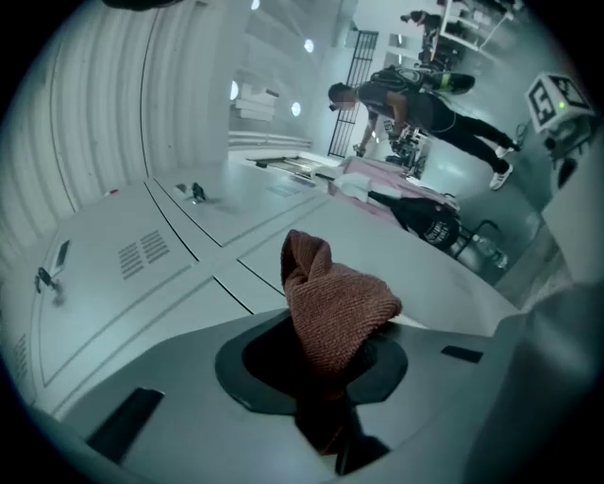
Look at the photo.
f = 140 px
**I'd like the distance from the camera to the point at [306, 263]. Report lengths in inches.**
3.8 inches

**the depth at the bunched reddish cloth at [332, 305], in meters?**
0.066 meters

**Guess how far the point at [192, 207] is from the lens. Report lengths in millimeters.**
201 millimeters

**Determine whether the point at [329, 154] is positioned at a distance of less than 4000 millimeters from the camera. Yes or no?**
no

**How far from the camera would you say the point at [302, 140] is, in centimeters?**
493.1 centimeters

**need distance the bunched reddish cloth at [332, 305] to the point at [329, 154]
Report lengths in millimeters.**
6174 millimeters

